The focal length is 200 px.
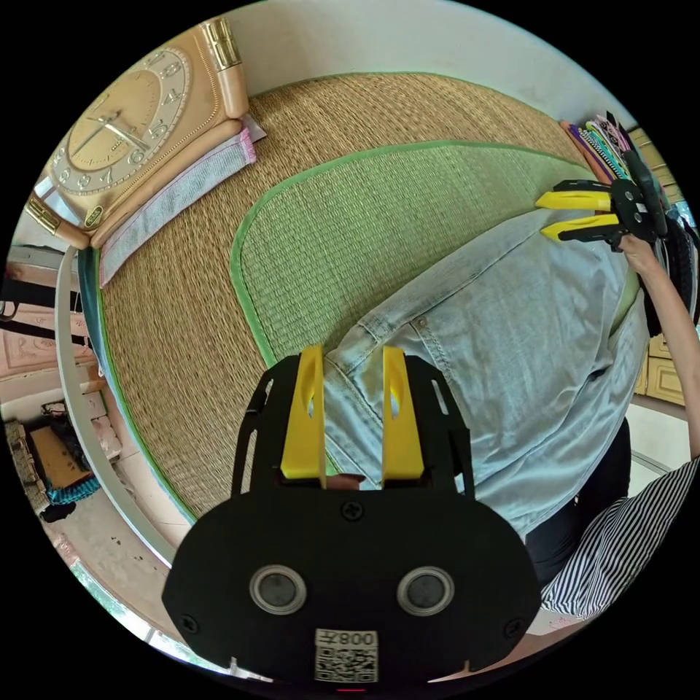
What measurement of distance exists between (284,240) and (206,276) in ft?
0.323

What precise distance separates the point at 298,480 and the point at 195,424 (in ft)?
0.746

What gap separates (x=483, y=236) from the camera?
0.619 ft

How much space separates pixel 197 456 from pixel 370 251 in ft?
1.056

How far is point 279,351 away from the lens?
0.198 meters

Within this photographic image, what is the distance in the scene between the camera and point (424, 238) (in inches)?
7.64

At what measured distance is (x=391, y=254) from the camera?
194 millimetres

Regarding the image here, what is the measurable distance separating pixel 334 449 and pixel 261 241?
9.05 inches

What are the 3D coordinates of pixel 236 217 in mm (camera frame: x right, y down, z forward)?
(-135, -161, 183)

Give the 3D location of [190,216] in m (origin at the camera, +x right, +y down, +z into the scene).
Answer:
(-0.208, -0.179, 0.175)

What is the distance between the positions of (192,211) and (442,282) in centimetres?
31.6

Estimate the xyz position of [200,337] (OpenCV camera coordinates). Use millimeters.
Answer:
(-172, -22, 193)

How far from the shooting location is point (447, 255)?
0.196 m

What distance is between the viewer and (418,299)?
7.33 inches

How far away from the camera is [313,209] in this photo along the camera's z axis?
0.187 metres

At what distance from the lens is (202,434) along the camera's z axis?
7.92 inches

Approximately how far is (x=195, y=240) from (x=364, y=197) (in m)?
0.206

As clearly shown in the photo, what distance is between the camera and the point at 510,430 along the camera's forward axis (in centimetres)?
20.5
